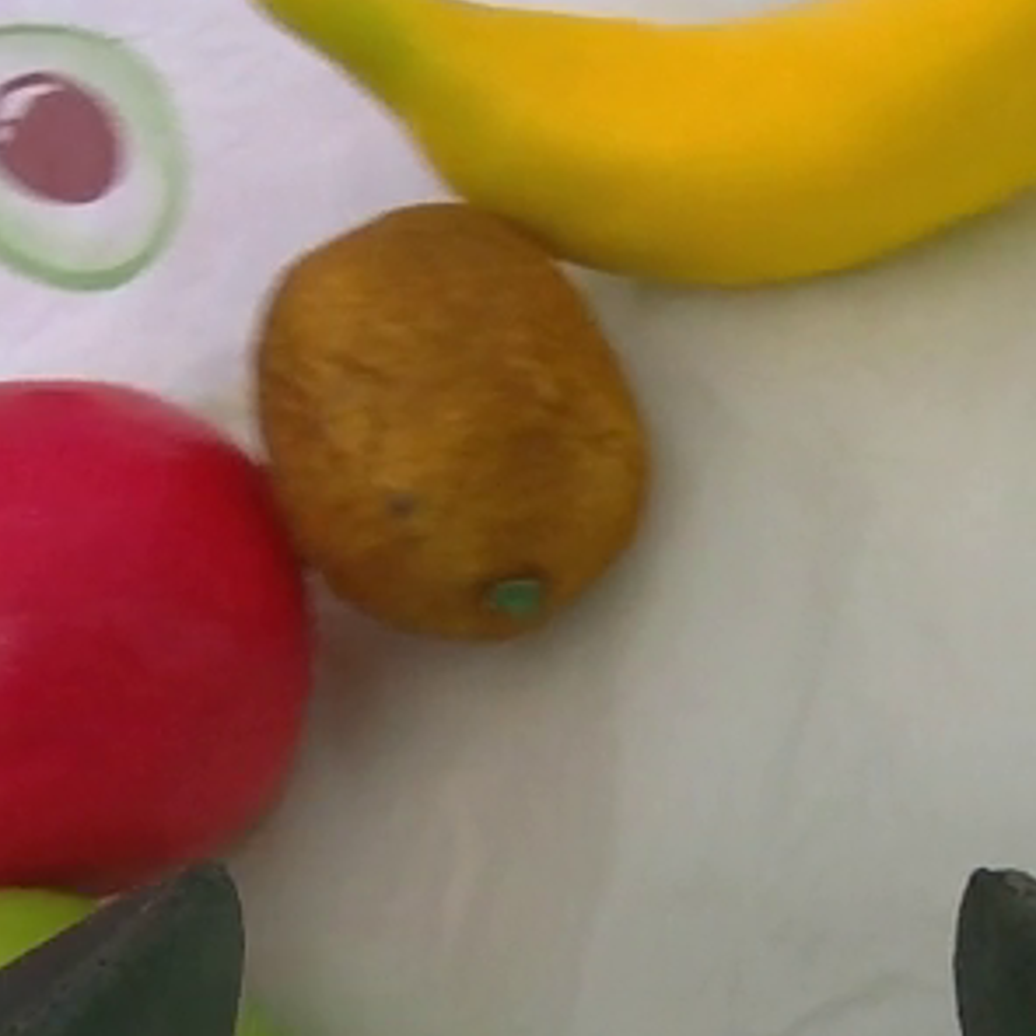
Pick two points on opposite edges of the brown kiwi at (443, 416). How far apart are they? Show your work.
Actual size ≈ 6.1 cm
Opposite edges: (367, 225), (528, 628)
Size in the image = √((528 − 367)² + (628 − 225)²) = 434 px
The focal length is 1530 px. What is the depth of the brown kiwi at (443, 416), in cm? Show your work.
Distance = focal length × actual size ÷ size in the image = 1530 × 6.1 ÷ 434 = 21.5 cm
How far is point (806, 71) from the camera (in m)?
0.197
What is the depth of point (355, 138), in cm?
29.3
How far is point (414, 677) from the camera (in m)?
0.243
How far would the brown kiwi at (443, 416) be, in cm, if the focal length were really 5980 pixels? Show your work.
Distance = focal length × actual size ÷ size in the image = 5980 × 6.1 ÷ 434 = 84.1 cm
